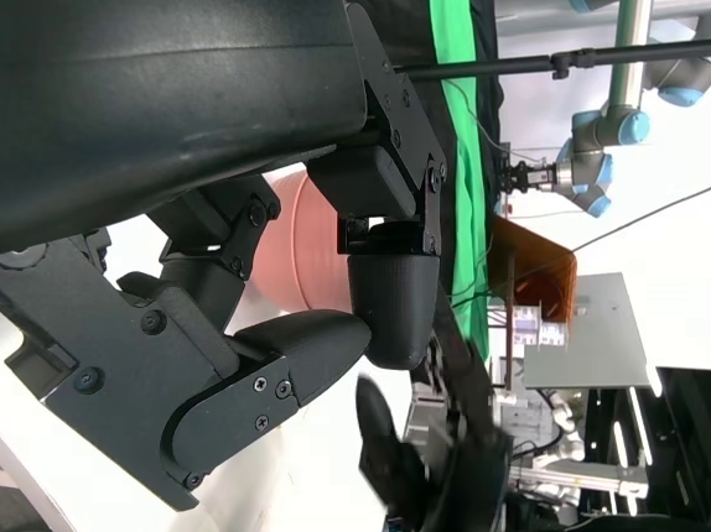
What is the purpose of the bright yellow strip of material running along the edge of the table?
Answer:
The strip is green, not yellow; its purpose is unclear.
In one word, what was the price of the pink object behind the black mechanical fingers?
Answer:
Unknown
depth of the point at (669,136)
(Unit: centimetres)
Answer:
It's 169.9 centimeters away.
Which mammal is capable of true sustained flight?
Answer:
The bat
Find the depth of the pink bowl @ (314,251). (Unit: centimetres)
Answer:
The pink bowl @ (314,251) sits about 34.6 centimeters away.
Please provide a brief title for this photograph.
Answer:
Black Robotic Hand in a Laboratory
